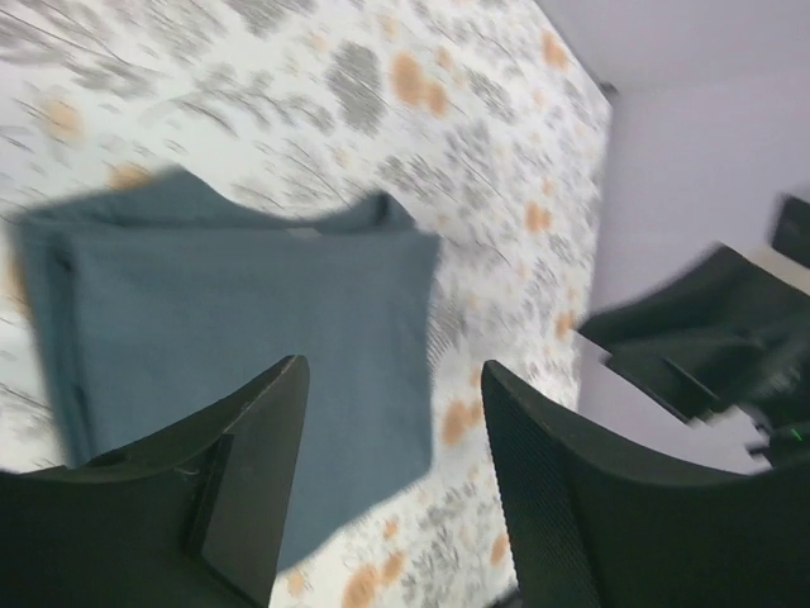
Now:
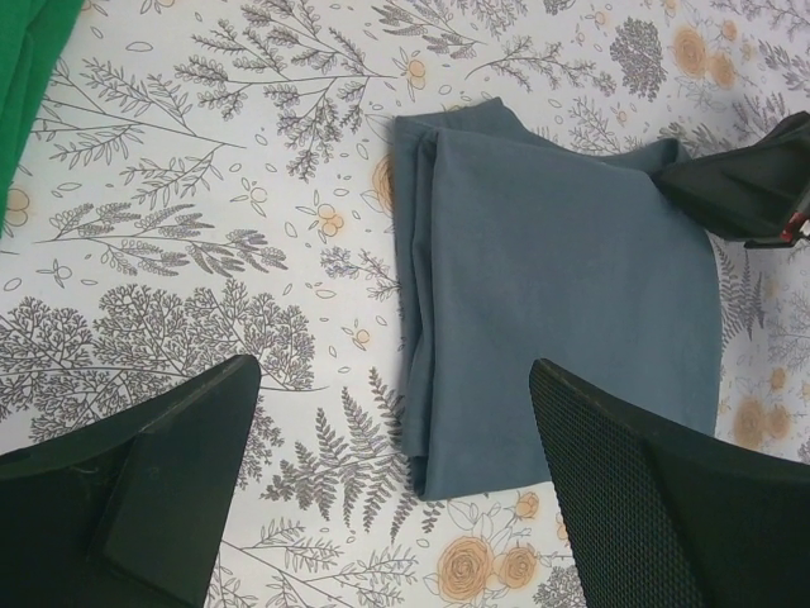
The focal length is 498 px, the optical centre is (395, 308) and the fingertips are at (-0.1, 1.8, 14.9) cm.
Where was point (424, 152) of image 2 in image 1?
[61, 262]
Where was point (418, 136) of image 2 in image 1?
[51, 243]
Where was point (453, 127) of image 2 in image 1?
[113, 214]
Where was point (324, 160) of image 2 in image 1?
out of view
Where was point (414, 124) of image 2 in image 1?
[46, 229]
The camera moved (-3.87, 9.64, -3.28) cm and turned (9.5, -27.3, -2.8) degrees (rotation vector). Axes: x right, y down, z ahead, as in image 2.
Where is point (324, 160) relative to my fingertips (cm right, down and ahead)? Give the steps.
In image 1: out of view, so can't triangulate
Depth by eye ≈ 27.4 cm
Right of the camera = (x − centre x) × depth / focal length = (324 − 395) × 27.4 / 498 = -3.9 cm
Down from the camera = (y − centre y) × depth / focal length = (160 − 308) × 27.4 / 498 = -8.1 cm
From the fingertips = (right, down, depth) − fingertips = (-3.9, -8.1, 27.4) − (-0.1, 1.8, 14.9) = (-3.8, -9.9, 12.5) cm
Between the fingers? no
